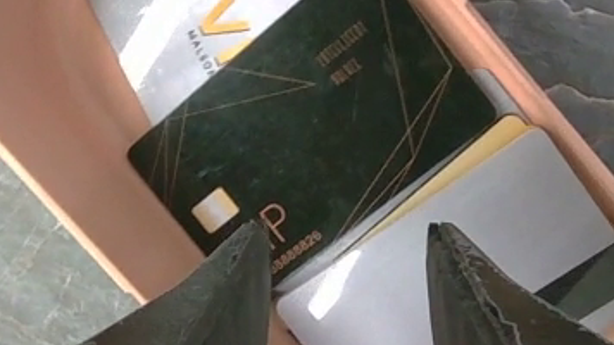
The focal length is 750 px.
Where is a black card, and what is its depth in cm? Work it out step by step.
Pixel: (345, 104)
Opposite edges: (185, 226), (432, 32)
Span in the image = sqrt((432 - 185)^2 + (226 - 32)^2) = 314 px
Real span: about 8.3 cm
Depth = focal length * real span / span in the image = 750 * 8.3 / 314 = 19.8 cm
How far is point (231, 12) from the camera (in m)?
0.190
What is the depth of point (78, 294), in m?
0.222
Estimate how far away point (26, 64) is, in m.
0.184
